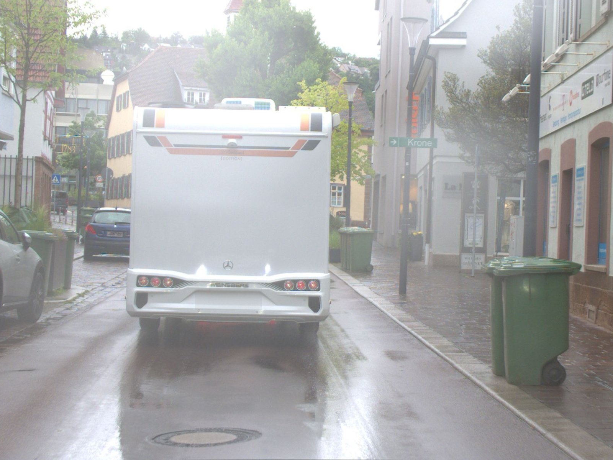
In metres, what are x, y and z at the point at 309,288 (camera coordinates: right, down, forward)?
(0.03, 0.61, 13.79)

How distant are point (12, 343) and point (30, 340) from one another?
888 millimetres

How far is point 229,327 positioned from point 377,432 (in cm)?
511

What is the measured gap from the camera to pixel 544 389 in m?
11.4

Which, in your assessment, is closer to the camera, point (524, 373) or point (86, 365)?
point (524, 373)

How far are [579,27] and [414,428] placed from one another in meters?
13.2

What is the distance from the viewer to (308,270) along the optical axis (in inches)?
559

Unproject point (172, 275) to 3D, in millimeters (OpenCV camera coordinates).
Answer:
(-1436, 489, 14091)

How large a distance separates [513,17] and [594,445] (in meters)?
29.2

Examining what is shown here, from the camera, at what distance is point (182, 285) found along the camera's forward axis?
14124 millimetres

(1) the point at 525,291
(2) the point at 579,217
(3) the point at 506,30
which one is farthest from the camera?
(3) the point at 506,30

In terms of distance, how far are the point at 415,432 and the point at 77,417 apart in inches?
95.8

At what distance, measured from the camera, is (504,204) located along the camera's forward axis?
36.8 metres

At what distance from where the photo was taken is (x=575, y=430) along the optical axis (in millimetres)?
9109

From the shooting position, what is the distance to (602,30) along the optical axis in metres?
20.0

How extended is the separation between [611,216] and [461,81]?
18400mm

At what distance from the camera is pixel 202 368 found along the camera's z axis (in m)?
14.0

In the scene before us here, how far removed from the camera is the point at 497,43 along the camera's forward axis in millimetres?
36676

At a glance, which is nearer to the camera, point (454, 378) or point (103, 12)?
point (454, 378)

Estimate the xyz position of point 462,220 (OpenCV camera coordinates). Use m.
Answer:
(4.35, -0.25, 36.79)

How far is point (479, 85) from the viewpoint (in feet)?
120

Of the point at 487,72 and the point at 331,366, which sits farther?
the point at 487,72

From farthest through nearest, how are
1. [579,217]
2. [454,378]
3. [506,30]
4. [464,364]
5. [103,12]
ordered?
[506,30]
[103,12]
[579,217]
[464,364]
[454,378]
